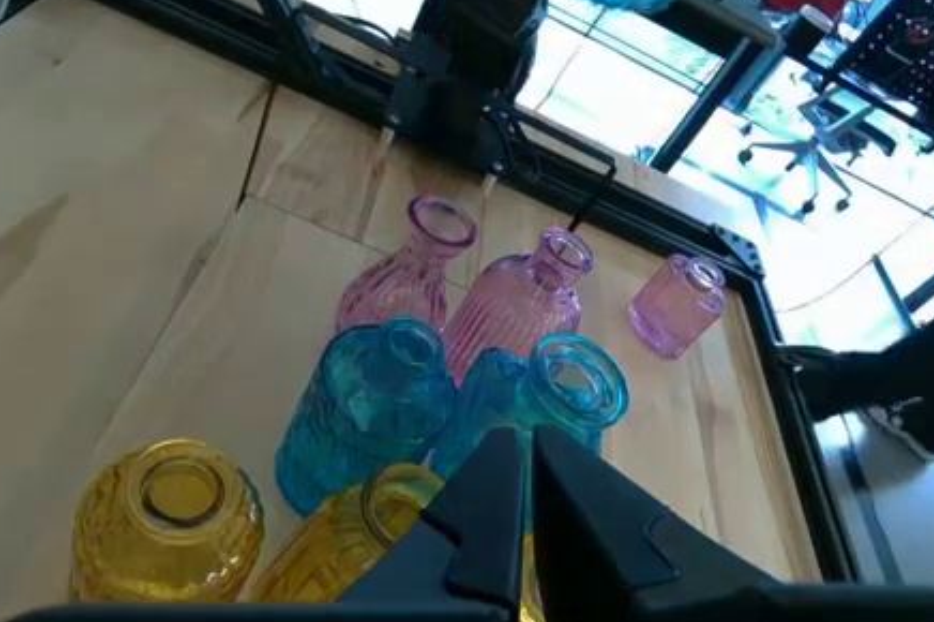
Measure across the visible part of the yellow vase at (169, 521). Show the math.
True span ≈ 5.8 cm
Endpoints: (76, 521), (262, 521)
Span in the image = 262 − 76 = 186 px
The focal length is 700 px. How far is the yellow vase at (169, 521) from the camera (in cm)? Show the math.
Depth = focal length × true span ÷ span in the image = 700 × 5.8 ÷ 186 = 21.8 cm
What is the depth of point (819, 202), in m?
3.535
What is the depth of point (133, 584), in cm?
21.7
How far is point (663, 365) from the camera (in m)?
0.618
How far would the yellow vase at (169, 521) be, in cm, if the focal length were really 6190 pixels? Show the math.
Depth = focal length × true span ÷ span in the image = 6190 × 5.8 ÷ 186 = 193.0 cm
